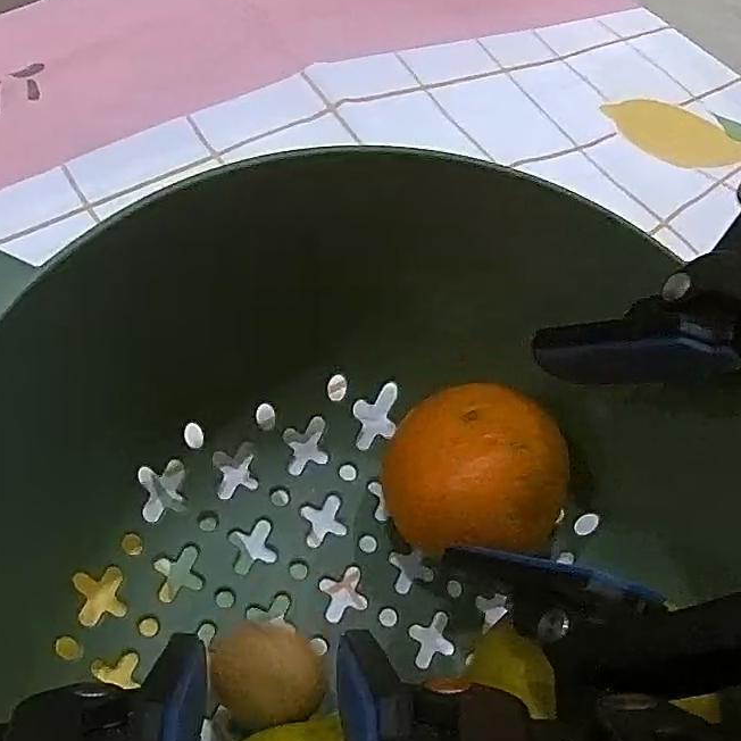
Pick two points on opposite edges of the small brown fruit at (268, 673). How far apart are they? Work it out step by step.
Real span ≈ 2.1 cm
Edge pixels: (255, 620), (282, 724)
Span in the image = √((282 - 255)² + (724 - 620)²) = 107 px
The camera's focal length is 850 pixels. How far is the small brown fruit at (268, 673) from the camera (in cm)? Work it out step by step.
Distance = focal length × real span / span in the image = 850 × 2.1 / 107 = 16.7 cm
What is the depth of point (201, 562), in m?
0.22
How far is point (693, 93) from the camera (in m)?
0.35
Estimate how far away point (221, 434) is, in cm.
22.6
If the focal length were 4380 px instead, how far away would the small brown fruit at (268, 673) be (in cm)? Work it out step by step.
Distance = focal length × real span / span in the image = 4380 × 2.1 / 107 = 86.0 cm
